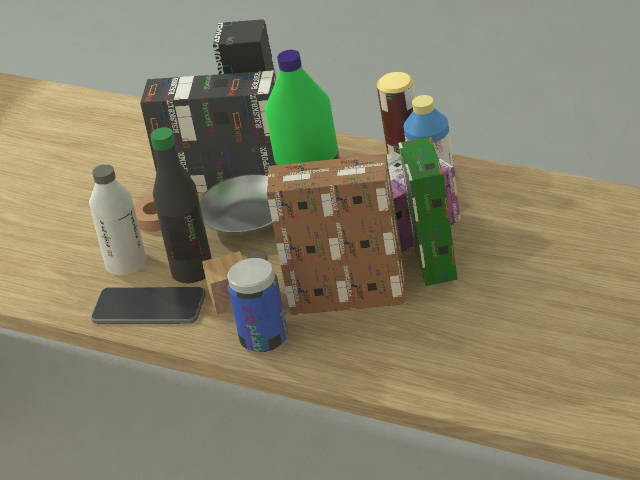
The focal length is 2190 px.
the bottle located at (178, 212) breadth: 0.06 m
